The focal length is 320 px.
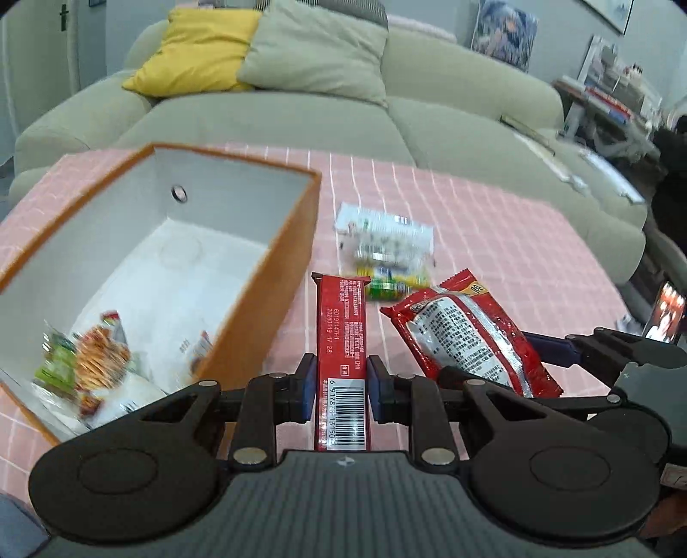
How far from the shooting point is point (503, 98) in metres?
1.072

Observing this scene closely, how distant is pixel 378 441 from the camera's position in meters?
0.245

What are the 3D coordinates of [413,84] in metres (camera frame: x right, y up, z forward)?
(0.258, 0.758, 1.012)

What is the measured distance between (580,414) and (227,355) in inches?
7.38

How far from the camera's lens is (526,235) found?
50.5cm

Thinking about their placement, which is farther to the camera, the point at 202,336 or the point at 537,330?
the point at 537,330

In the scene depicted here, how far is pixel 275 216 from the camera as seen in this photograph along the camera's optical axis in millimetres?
335

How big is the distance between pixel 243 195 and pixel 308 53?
0.710 metres

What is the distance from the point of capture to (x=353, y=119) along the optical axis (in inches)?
28.12

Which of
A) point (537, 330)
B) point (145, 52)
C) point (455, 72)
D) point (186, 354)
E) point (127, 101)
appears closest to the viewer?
point (186, 354)

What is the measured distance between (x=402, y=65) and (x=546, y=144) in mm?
646

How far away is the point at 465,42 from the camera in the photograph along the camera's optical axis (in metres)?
1.053

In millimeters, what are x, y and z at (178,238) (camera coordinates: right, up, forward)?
(-204, 59, 354)

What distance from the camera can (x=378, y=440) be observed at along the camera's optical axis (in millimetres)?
245

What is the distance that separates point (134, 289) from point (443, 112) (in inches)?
41.34

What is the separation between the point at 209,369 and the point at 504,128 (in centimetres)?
122.4

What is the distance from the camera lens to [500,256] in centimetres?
44.5

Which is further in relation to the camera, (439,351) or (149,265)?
(149,265)

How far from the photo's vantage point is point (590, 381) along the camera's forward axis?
0.313 m

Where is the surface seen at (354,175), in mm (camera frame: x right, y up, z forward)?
(17, 188, 520)

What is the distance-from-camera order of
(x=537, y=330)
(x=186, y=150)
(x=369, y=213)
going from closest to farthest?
(x=186, y=150)
(x=537, y=330)
(x=369, y=213)

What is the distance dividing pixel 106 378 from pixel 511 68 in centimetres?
164.9

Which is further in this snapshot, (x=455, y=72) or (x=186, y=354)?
(x=455, y=72)
